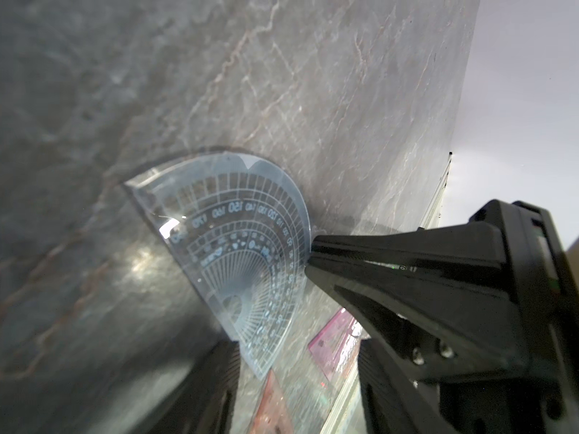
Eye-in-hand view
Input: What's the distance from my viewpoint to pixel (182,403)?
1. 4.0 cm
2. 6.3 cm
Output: 2. 6.3 cm
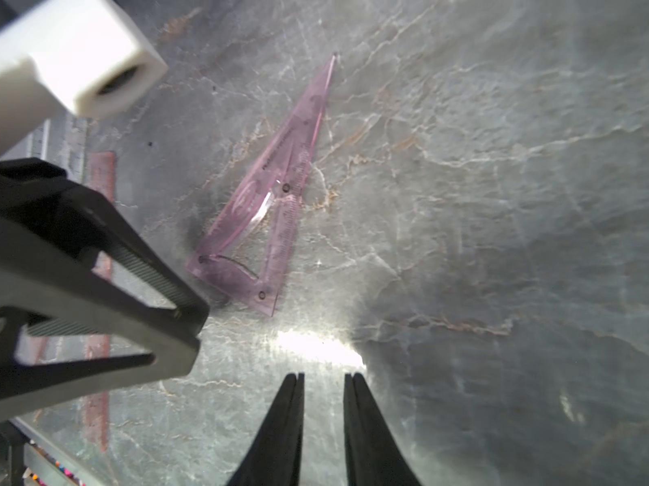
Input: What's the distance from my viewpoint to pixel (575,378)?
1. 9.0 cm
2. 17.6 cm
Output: 1. 9.0 cm
